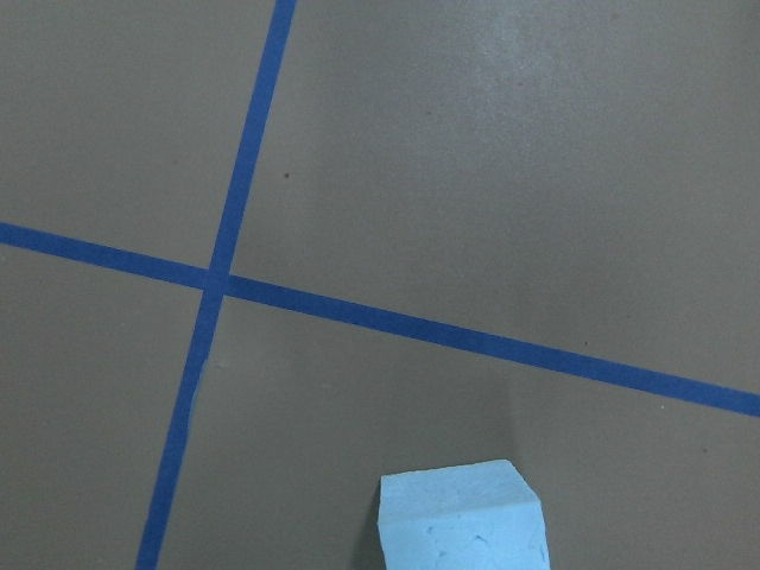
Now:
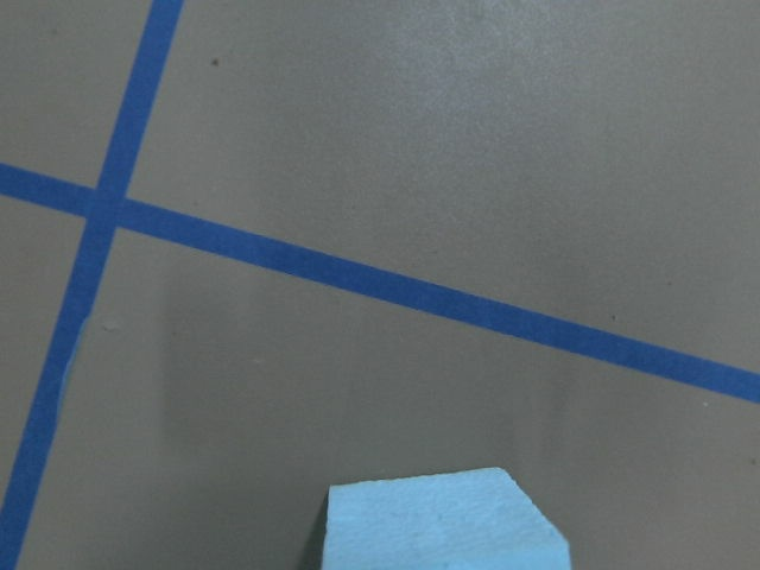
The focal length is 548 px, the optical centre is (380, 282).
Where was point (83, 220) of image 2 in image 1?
[201, 291]
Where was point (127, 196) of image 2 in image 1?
[230, 273]
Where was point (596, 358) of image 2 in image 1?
[575, 374]
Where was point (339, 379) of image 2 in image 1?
[384, 397]
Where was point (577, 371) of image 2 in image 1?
[561, 384]
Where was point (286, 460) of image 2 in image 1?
[349, 457]
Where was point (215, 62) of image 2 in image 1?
[286, 175]
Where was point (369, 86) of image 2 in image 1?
[396, 184]
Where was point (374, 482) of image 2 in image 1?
[413, 472]
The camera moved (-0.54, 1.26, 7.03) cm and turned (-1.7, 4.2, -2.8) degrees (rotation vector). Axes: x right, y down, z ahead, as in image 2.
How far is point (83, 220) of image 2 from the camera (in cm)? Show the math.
Match in image 1: (201, 291)
Lens distortion: small
With the camera's turn undone = (201, 291) rotated by (1.7, -4.2, 2.8) degrees = (156, 265)
Disparity in x = 156 - 83 = 73 px
Pixels from centre = 156 - 380 = -224 px
Depth = (focal length · move right - pixels from centre · move ahead) / disparity = (548 · (-0.54) - (-224) · 7.03) / 73 = (-295.92 - (-1574.72)) / 73 = 1278.8 / 73 = 17.5 cm
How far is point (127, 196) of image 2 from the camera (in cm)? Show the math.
Match in image 1: (230, 273)
Lens distortion: small
With the camera's turn undone = (230, 273) rotated by (1.7, -4.2, 2.8) degrees = (187, 248)
Disparity in x = 187 - 127 = 60 px
Pixels from centre = 187 - 380 = -193 px
Depth = (focal length · move right - pixels from centre · move ahead) / disparity = (548 · (-0.54) - (-193) · 7.03) / 60 = (-295.92 - (-1356.79)) / 60 = 1060.87 / 60 = 17.7 cm
